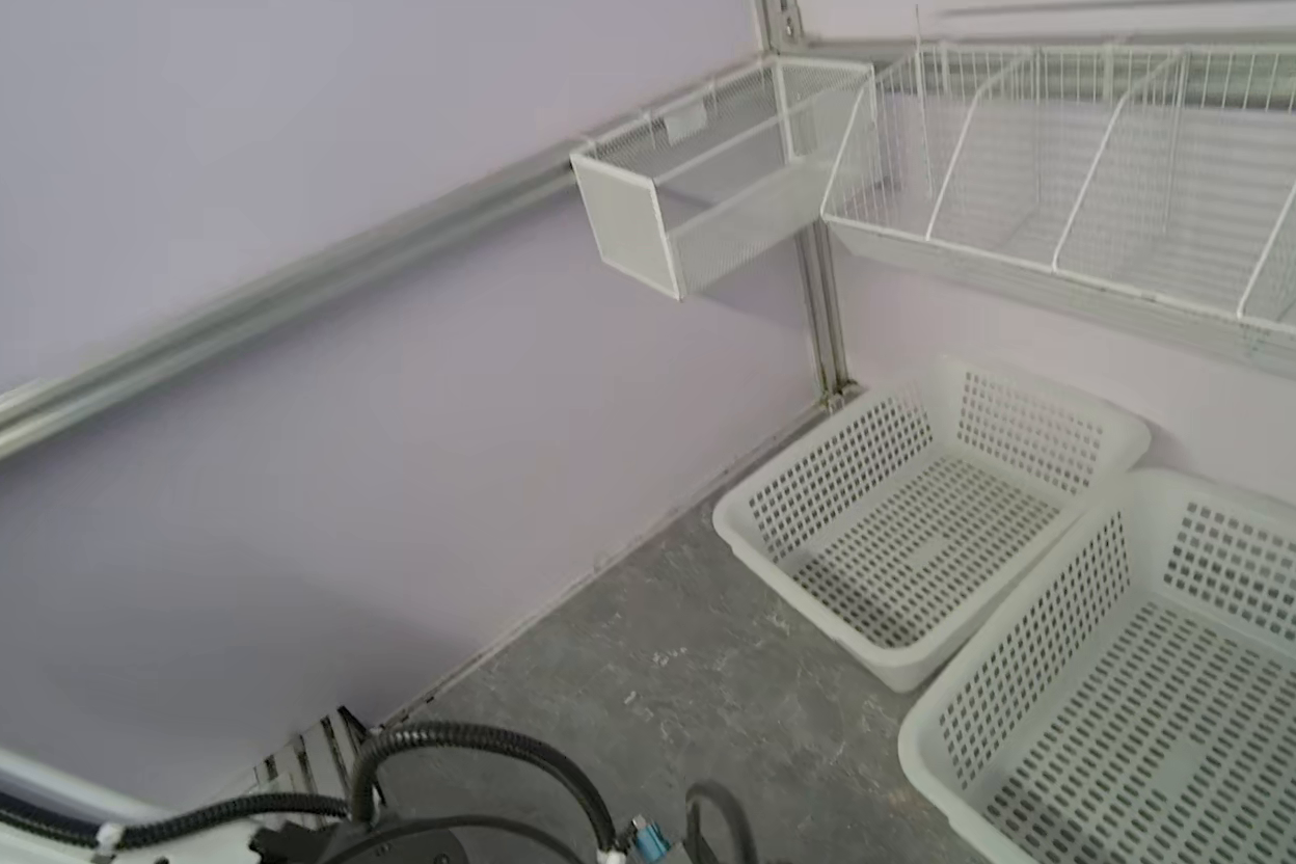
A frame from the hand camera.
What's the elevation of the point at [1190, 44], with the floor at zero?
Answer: 39.0 centimetres
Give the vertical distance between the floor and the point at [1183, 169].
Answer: 30.7 centimetres
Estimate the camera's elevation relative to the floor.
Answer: 54.1 centimetres
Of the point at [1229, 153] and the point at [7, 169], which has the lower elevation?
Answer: the point at [1229, 153]
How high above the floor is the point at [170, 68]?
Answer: 52.9 centimetres
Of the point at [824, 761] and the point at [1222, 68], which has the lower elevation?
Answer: the point at [824, 761]
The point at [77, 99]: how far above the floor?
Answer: 52.9 centimetres
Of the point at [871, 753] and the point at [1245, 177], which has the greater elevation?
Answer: the point at [1245, 177]
